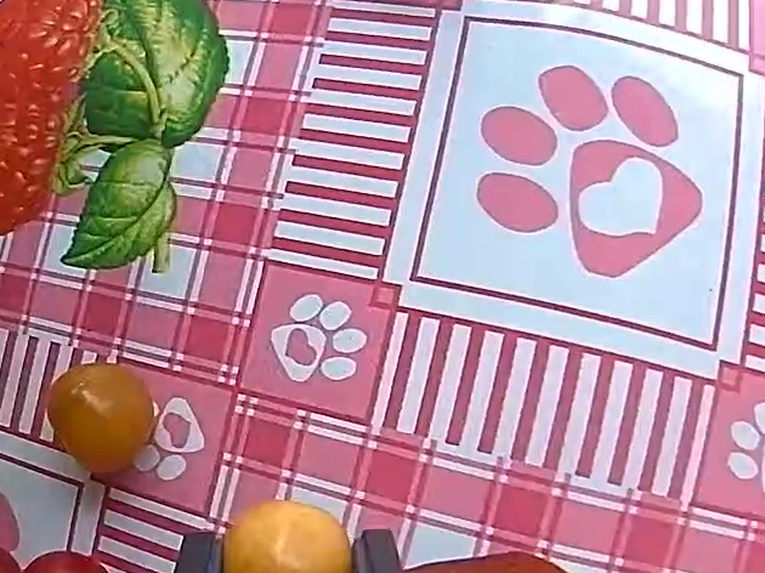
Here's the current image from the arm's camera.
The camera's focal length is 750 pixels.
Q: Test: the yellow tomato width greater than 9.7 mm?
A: yes
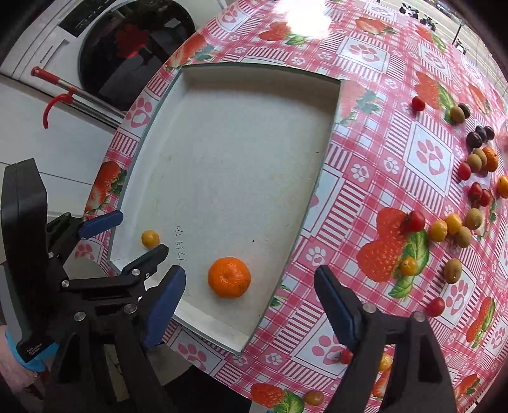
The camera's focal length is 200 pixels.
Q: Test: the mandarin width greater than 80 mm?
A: no
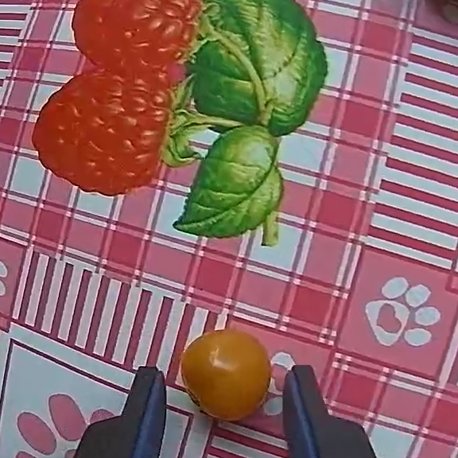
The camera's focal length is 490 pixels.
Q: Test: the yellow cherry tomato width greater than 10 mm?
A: yes
